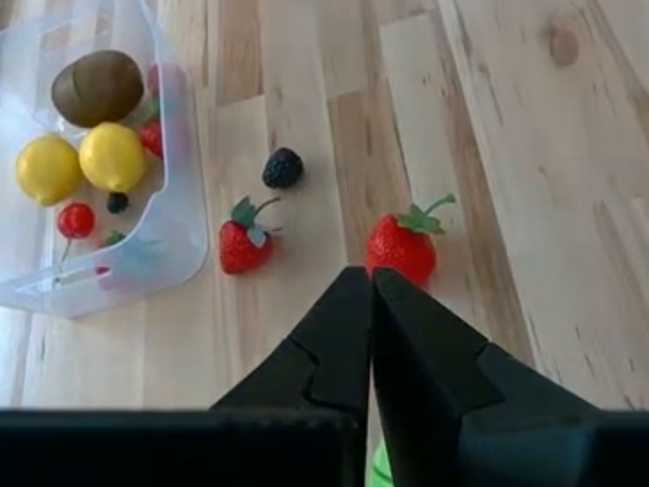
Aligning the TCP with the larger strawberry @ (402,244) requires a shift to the right.
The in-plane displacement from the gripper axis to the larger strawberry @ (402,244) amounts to 3 centimetres to the right and 7 centimetres down.
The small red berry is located 33 centimetres from the end effector's fingertips.
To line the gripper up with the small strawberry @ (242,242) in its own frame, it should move 6 centimetres to the left and 8 centimetres down.
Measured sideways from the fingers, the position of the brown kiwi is 17 centimetres to the left.
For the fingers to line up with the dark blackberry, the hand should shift 4 centimetres to the left.
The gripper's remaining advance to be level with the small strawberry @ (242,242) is 21 centimetres.
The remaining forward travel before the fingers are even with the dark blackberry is 24 centimetres.
